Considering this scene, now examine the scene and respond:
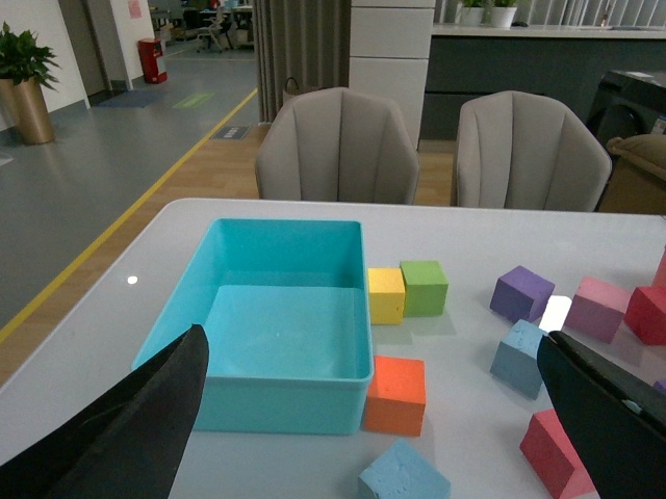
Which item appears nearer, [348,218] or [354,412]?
[354,412]

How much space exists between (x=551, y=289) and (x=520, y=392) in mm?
168

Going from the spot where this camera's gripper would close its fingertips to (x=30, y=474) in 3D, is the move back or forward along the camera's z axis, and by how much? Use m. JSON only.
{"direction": "back", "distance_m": 0.044}

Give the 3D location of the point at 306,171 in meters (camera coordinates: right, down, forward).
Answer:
(-0.066, -0.215, 1.062)

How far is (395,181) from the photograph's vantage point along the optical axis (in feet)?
3.40

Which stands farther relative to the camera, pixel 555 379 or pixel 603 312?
pixel 603 312

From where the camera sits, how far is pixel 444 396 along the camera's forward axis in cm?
50.5

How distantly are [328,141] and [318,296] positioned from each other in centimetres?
51.1

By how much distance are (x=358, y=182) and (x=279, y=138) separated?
22.6 cm

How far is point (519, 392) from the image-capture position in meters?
0.51

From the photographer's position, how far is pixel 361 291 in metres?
0.56

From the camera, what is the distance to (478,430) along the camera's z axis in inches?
18.31

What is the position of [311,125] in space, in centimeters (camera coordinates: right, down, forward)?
(-5.1, -32.0, 102.2)

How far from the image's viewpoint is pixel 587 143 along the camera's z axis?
1017mm

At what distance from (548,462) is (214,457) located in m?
0.34

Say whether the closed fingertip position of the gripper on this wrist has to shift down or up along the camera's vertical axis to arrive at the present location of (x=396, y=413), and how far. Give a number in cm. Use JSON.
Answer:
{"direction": "down", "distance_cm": 14.6}

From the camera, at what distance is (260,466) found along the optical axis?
1.408 ft

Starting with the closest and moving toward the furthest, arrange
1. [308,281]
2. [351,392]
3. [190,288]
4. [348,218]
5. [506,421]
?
[351,392] < [506,421] < [190,288] < [308,281] < [348,218]

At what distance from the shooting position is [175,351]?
0.09 meters

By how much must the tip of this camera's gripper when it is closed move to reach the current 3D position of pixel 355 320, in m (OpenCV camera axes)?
(0.025, 0.074, 0.505)

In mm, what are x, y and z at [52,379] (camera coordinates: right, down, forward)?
(-358, 160, 526)

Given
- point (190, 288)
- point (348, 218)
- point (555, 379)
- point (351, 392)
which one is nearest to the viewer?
point (555, 379)

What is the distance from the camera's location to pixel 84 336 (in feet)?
1.94

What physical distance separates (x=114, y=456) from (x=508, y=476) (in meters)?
0.46

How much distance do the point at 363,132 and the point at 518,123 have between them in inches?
15.37

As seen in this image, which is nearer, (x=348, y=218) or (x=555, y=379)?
(x=555, y=379)

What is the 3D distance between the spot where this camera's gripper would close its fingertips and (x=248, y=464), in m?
0.40
